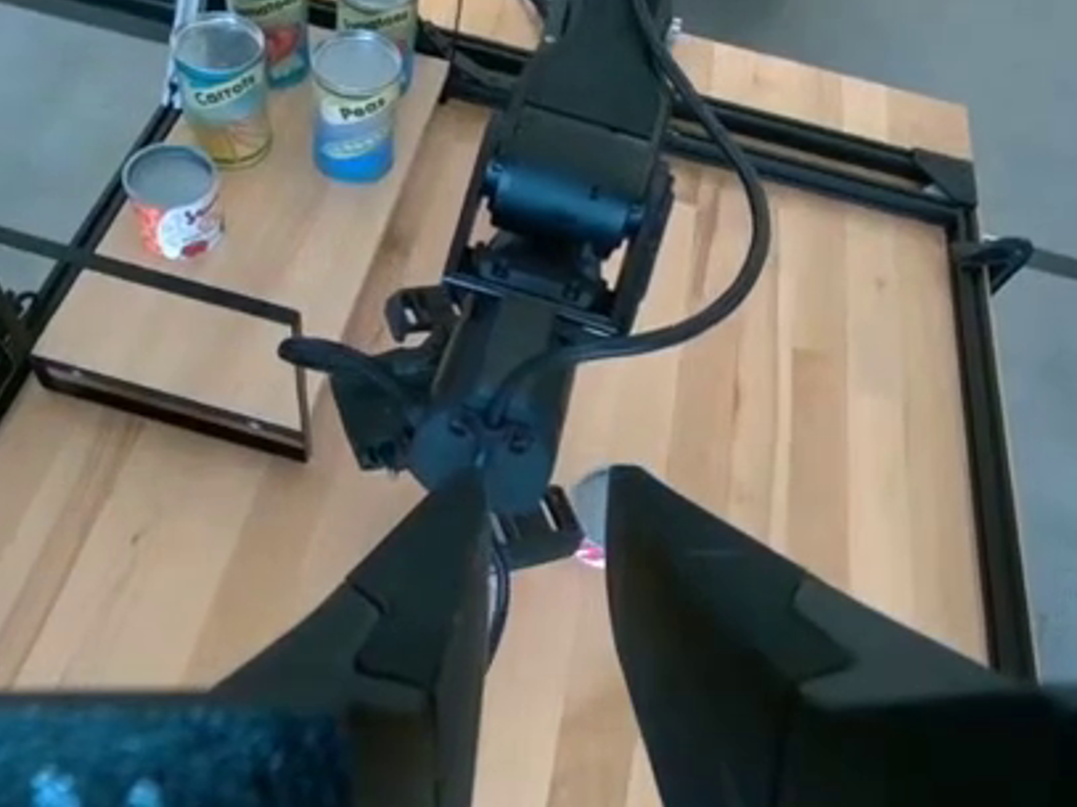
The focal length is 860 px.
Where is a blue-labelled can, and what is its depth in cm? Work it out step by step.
Pixel: (358, 59)
Edge pixels: (357, 33), (357, 181)
Apparent size = 181 - 33 = 148 px
Physical size ≈ 11.4 cm
Distance from the camera = focal length · physical size / apparent size = 860 · 11.4 / 148 = 66.2 cm
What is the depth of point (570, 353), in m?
0.346
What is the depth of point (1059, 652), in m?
1.507
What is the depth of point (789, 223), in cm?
80.3
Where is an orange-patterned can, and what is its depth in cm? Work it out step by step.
Pixel: (170, 178)
Edge pixels: (167, 143), (178, 256)
Apparent size = √((178 - 167)² + (256 - 143)²) = 114 px
Physical size ≈ 8.3 cm
Distance from the camera = focal length · physical size / apparent size = 860 · 8.3 / 114 = 62.6 cm
